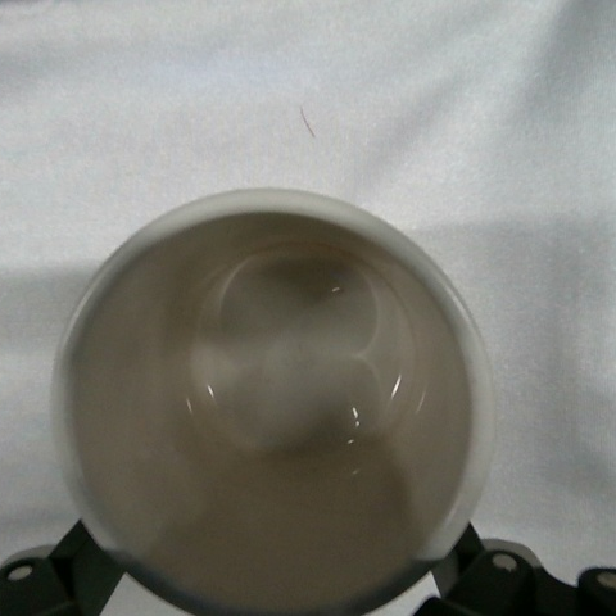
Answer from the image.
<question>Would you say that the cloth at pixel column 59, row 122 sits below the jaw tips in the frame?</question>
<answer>no</answer>
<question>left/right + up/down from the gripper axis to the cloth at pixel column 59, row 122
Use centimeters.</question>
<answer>left 8.6cm, then up 12.8cm</answer>
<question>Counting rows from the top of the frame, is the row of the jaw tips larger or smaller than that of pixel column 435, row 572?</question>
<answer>smaller</answer>
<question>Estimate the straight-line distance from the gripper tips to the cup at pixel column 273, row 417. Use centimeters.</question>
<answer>2.8cm</answer>
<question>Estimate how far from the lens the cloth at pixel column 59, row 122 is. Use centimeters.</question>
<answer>18.9cm</answer>
